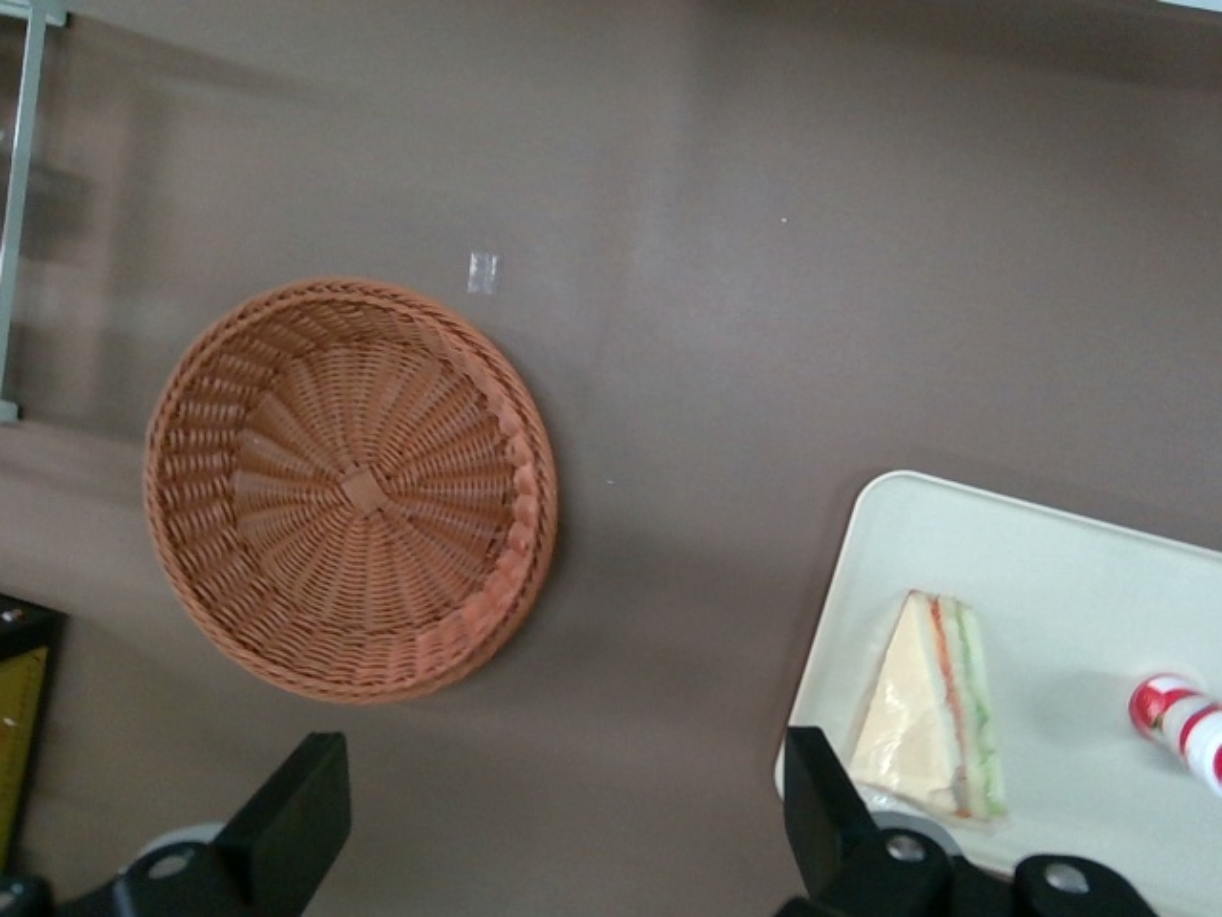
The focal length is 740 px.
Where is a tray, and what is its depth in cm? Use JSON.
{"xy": [1089, 606], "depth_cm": 52.2}
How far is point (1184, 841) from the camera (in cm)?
53.3
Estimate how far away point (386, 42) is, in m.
0.534
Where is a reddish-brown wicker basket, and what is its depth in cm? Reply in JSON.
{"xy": [350, 472], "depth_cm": 55.1}
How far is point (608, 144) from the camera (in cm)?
52.6
